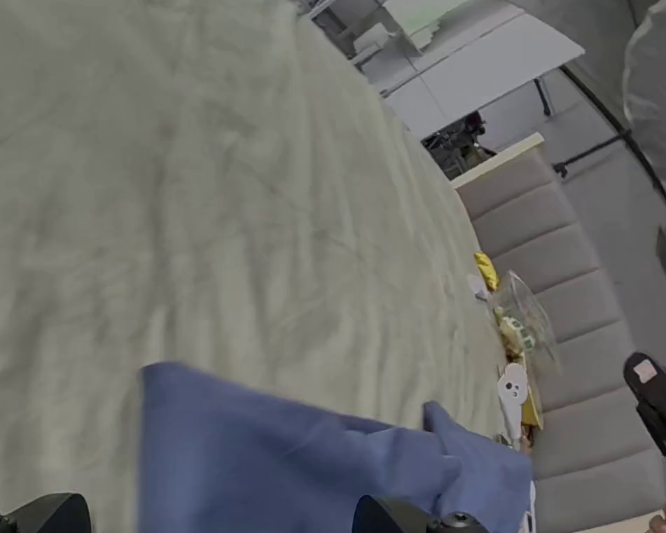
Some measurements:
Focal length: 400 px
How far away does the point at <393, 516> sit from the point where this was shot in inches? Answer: 3.5 inches
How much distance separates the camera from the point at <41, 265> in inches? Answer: 4.5 inches
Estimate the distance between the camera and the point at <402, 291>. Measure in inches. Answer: 17.1 inches
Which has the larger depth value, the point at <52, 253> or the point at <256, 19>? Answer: the point at <256, 19>
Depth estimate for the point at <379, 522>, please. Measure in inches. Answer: 3.7 inches
